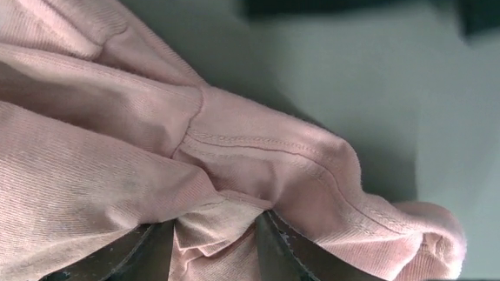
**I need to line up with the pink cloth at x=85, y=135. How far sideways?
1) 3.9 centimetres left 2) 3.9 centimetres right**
1

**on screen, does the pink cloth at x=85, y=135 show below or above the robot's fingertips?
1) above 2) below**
1

